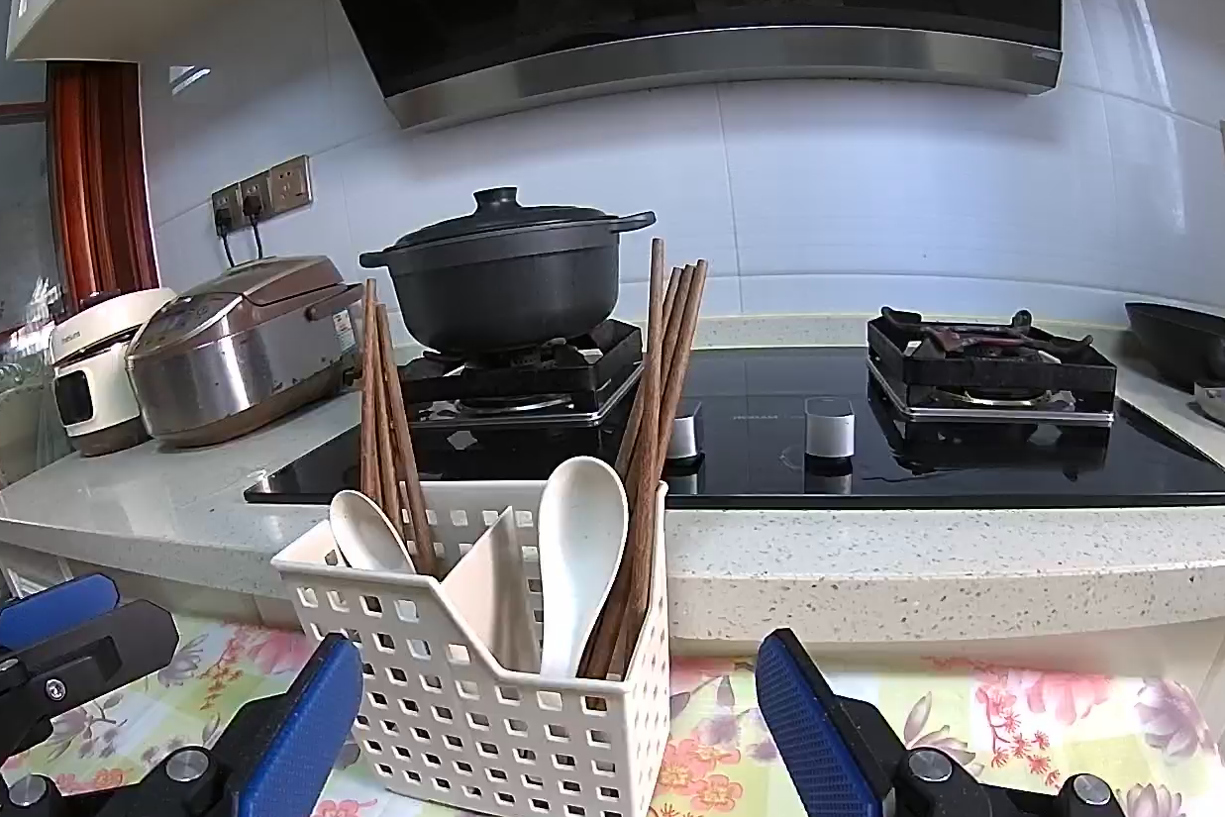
### Estimate how far from the lens the black pot at column 508, row 276 is. A rough figure will do.
Close to 490mm.

### Can you estimate how wide the white spoon at column 585, row 499 actually is? A rough figure will do.
It's about 31mm across.

### what is distance between the metal rice cooker at column 255, row 343 and the white spoon at column 585, row 499
A rough figure will do.
Roughly 609mm in a straight line.

